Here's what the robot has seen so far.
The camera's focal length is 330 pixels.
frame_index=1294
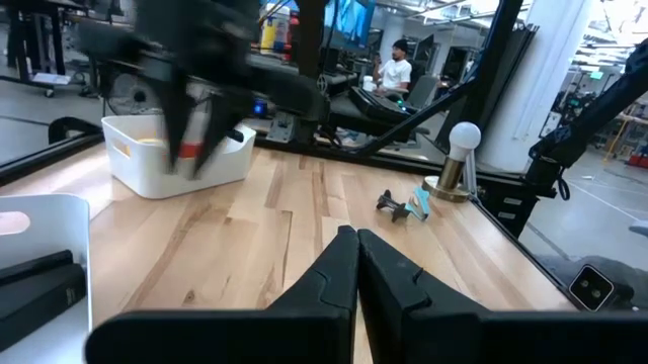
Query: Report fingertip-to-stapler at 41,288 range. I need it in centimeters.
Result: About 29.0cm
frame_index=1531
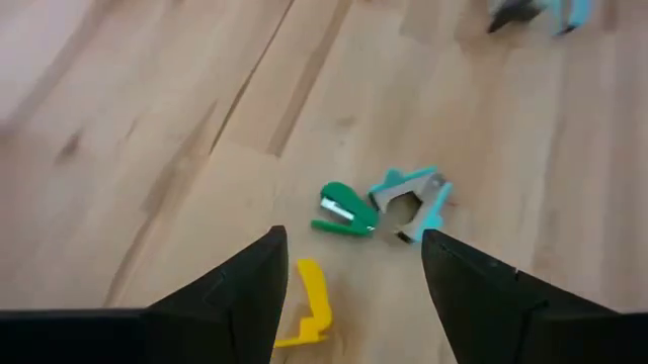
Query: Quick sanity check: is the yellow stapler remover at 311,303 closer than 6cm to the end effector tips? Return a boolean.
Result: False
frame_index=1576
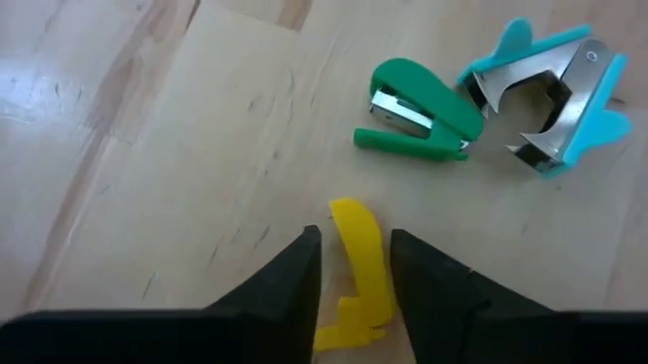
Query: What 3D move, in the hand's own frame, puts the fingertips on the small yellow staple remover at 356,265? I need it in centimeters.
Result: Left 0.0cm; down 0.6cm; back 0.4cm
